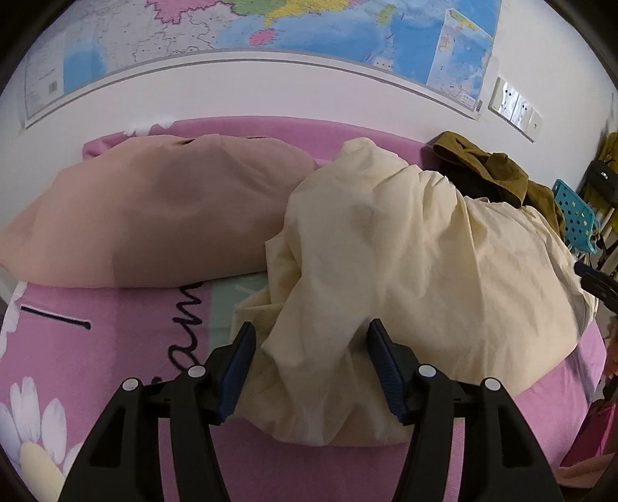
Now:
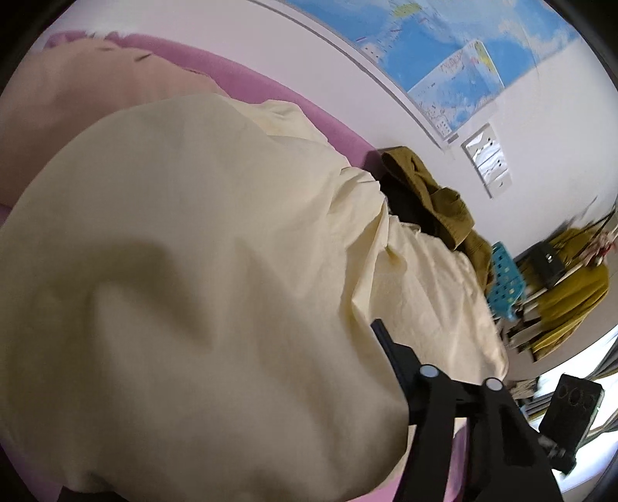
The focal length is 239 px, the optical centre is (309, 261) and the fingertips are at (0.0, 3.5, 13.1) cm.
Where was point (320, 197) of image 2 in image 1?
[414, 214]
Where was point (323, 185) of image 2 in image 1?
[413, 203]
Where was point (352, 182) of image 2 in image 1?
[429, 187]
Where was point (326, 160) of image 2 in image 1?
[408, 181]
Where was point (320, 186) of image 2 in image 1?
[412, 205]
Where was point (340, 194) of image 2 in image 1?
[425, 201]
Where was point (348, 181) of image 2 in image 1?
[426, 187]
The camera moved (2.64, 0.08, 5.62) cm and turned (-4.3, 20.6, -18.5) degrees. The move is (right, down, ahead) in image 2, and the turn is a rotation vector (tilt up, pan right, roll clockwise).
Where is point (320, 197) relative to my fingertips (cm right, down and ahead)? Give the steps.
Same point in image 1: (414, 214)
Lens distortion: too large to triangulate
Depth by eye ~ 13.7 cm
Right of the camera = (x - centre x) * depth / focal length = (320 - 309) * 13.7 / 239 = 0.6 cm
Down from the camera = (y - centre y) * depth / focal length = (197 - 261) * 13.7 / 239 = -3.7 cm
From the fingertips = (right, down, depth) - fingertips = (0.6, -3.7, 13.7) - (0.0, 3.5, 13.1) = (0.6, -7.2, 0.6) cm
Between the fingers? no
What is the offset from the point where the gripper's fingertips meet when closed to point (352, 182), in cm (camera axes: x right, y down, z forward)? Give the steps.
Same point in image 1: (429, 187)
Lens distortion: large, but it mostly cancels out here
With the camera's turn undone = (429, 187) rotated by (4.3, -20.6, 18.5) degrees = (355, 202)
Shift in y = 202 - 182 = 20 px
Pixels from centre = 202 - 261 = -59 px
Depth = (focal length * move down - pixels from centre * move ahead) / shift = (239 * 0.08 - (-59) * 5.62) / 20 = (19.12 - (-331.58)) / 20 = 350.7 / 20 = 17.5 cm
Right of the camera ~ 3.4 cm
Down from the camera ~ -6.1 cm
From the fingertips = (right, down, depth) - fingertips = (3.4, -6.1, 17.5) - (0.0, 3.5, 13.1) = (3.4, -9.6, 4.4) cm
Between the fingers? no
